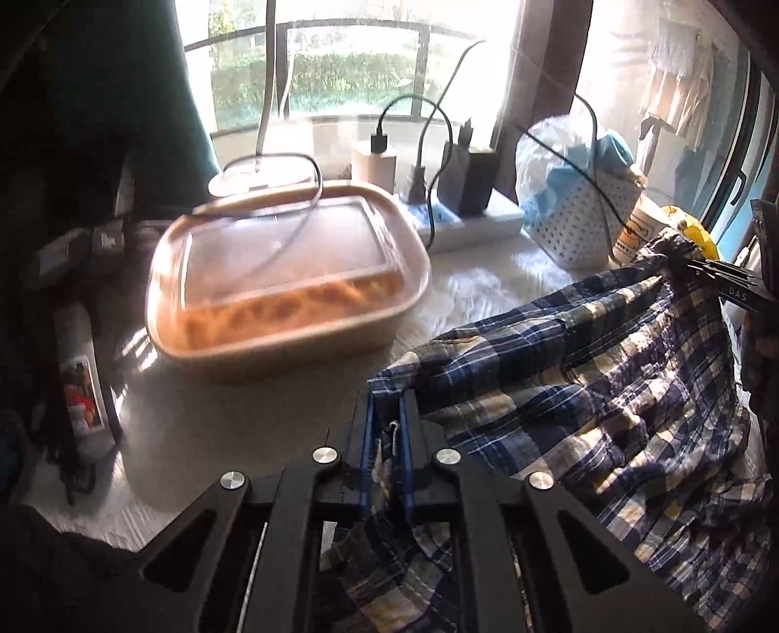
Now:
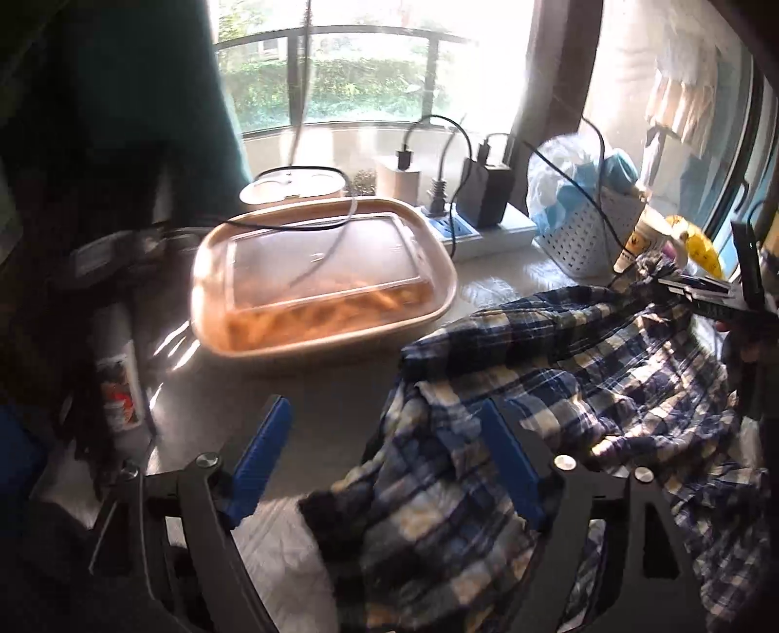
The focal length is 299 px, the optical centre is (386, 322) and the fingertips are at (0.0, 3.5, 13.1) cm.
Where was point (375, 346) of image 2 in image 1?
[340, 343]
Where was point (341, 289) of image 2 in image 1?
[303, 281]
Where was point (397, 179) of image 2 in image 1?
[370, 164]
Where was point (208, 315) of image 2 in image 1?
[163, 312]
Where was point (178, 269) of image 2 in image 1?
[139, 265]
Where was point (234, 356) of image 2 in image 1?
[191, 355]
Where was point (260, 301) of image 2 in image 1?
[217, 296]
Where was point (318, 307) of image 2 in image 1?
[279, 300]
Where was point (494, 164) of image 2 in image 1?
[478, 147]
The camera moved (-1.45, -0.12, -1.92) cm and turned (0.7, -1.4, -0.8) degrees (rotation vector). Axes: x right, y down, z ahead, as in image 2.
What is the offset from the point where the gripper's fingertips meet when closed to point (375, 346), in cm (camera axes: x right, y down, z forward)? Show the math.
Same point in image 1: (340, 343)
Lens distortion: small
Without the rotation = (340, 343) rotated by (-0.7, 1.4, 0.8) degrees = (347, 346)
Parallax in x = 347 − 375 = -28 px
Pixels from centre = 347 − 386 = -39 px
Depth = (focal length × move right − pixels from centre × move ahead) / parallax = (299 × (-1.45) − (-39) × (-1.92)) / (-28) = (-433.55 − 74.88) / (-28) = -508.43 / (-28) = 18.2 cm
Right of the camera = (x − centre x) × depth / focal length = (375 − 386) × 18.2 / 299 = -0.7 cm
Down from the camera = (y − centre y) × depth / focal length = (346 − 322) × 18.2 / 299 = 1.5 cm
From the fingertips = (right, down, depth) − fingertips = (-0.7, 1.5, 18.2) − (0.0, 3.5, 13.1) = (-0.7, -2.0, 5.1) cm
Is that point where the fingertips would close? no
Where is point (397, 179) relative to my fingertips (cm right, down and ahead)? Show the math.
Same point in image 1: (370, 164)
Lens distortion: too large to triangulate
Estimated depth ≈ 24.6 cm
Right of the camera ≈ 1.0 cm
Down from the camera ≈ -12.8 cm
From the fingertips = (right, down, depth) − fingertips = (1.0, -12.8, 24.6) − (0.0, 3.5, 13.1) = (1.0, -16.3, 11.5) cm
Is that point where the fingertips would close? no
